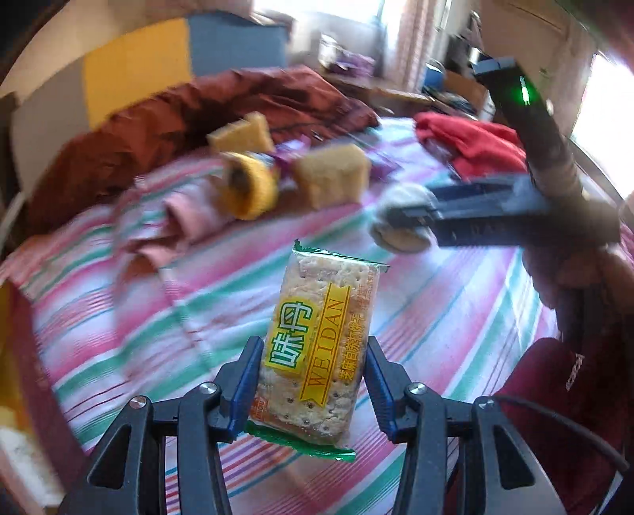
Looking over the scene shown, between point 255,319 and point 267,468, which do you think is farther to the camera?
point 255,319

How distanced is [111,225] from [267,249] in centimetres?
23.4

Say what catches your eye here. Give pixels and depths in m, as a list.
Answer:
- striped cloth [455,317]: 0.215 m
- cracker packet [321,349]: 0.103 m

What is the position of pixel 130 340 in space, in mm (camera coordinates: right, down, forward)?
(-162, 56, 170)

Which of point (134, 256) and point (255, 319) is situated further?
point (134, 256)

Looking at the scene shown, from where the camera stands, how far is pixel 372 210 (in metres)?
0.298

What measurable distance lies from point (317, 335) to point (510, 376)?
0.237 meters

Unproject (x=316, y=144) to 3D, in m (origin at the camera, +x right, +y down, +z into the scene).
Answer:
(0.010, -0.244, 0.400)

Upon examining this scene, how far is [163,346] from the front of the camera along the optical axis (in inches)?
6.78

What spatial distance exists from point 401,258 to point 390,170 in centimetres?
19.6

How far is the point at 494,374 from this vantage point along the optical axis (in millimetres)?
181

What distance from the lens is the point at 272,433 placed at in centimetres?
9.5

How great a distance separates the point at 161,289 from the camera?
20.3 centimetres

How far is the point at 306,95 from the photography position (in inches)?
14.89

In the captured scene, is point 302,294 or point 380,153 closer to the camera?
point 302,294

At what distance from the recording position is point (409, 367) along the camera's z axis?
0.599ft

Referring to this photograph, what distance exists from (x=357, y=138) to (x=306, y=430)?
20.00 inches

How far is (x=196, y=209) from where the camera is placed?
0.763 ft
